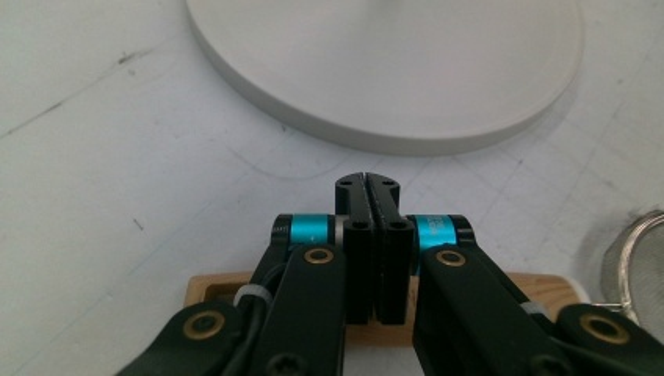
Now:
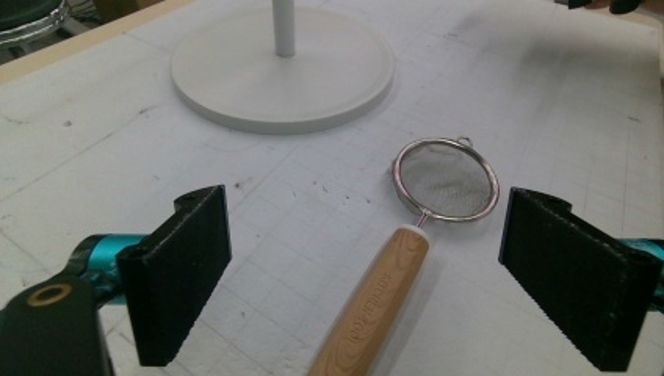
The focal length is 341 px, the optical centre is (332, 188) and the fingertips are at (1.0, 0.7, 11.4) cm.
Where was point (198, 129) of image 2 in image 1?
[225, 115]
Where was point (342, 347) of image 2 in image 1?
out of view
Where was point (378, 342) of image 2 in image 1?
out of view
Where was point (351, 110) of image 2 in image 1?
[505, 127]
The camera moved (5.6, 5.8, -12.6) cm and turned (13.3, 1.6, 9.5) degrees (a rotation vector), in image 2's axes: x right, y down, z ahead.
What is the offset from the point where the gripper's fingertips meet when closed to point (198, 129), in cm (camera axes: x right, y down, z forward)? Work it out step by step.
In image 1: (225, 115)
Lens distortion: small
Corrected for the turn = (225, 115) rotated by (-13.3, -1.6, -9.5) degrees = (212, 214)
Parallax in y = 214 - 129 = 85 px
Pixels from centre = 214 - 188 = 26 px
Depth = (focal length * move down - pixels from centre * move ahead) / parallax = (341 * 5.8 - 26 * (-12.6)) / 85 = (1977.8 - (-327.6)) / 85 = 2305.4 / 85 = 27.1 cm
Right of the camera = (x - centre x) * depth / focal length = (198 - 332) * 27.1 / 341 = -10.6 cm
Down from the camera = (y - centre y) * depth / focal length = (129 - 188) * 27.1 / 341 = -4.7 cm
Offset = (right, down, depth) - fingertips = (-10.6, -4.7, 27.1) - (1.0, 0.7, 11.4) = (-11.6, -5.4, 15.7) cm
Is that point where the fingertips would close? no
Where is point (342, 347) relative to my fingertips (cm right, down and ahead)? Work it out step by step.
In image 1: out of view, so can't triangulate
Depth ≈ 15.5 cm
Right of the camera = (x - centre x) * depth / focal length = (342 - 332) * 15.5 / 341 = 0.5 cm
Down from the camera = (y - centre y) * depth / focal length = (347 - 188) * 15.5 / 341 = 7.2 cm
Offset = (right, down, depth) - fingertips = (0.5, 7.2, 15.5) - (1.0, 0.7, 11.4) = (-0.5, 6.5, 4.1) cm
Is that point where the fingertips would close? no
